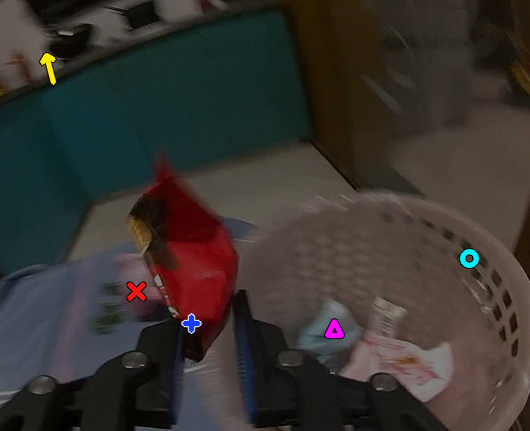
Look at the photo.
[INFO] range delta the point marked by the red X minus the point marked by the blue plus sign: 0.181 m.
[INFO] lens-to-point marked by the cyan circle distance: 0.247 m.
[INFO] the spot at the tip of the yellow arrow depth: 1.389 m.
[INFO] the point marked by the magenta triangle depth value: 0.341 m.
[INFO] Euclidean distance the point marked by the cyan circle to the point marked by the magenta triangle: 0.174 m.
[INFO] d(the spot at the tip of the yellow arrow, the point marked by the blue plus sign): 2.118 m.
